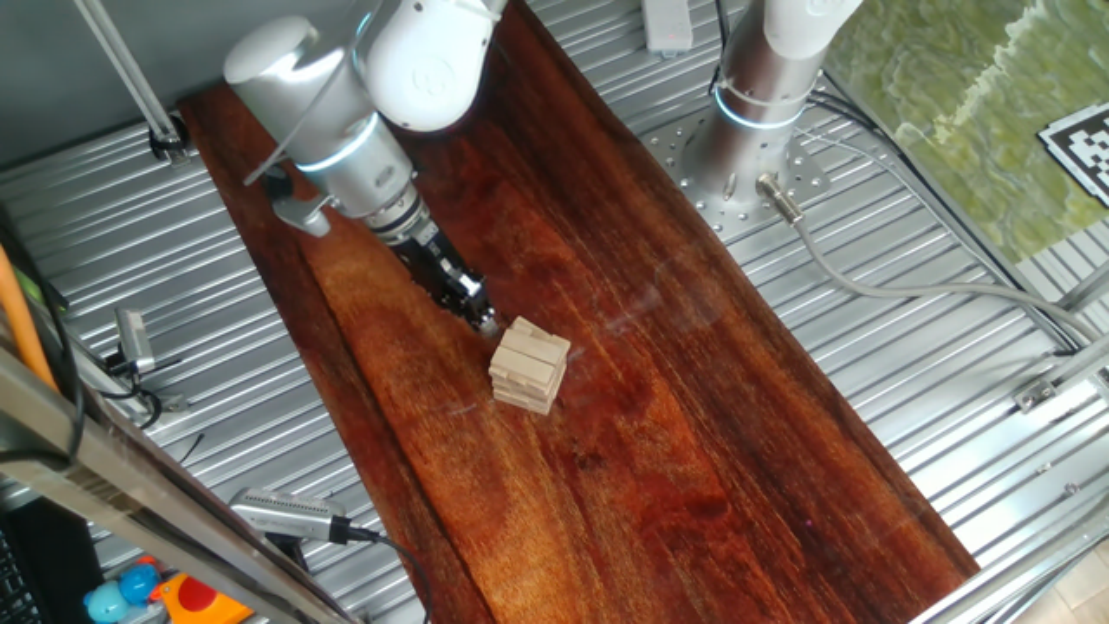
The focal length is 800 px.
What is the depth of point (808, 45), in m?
0.95
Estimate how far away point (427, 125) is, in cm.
70.4
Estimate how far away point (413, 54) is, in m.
0.66
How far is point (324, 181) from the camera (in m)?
0.82
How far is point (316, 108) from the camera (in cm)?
76.4
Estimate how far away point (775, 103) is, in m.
1.04
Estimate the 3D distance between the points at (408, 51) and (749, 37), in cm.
49.5
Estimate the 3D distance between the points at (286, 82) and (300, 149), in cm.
7.3
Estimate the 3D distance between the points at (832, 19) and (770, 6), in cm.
7.9
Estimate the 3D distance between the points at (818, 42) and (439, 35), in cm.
51.0
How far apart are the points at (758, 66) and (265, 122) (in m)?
0.59
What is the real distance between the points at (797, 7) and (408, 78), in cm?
47.4
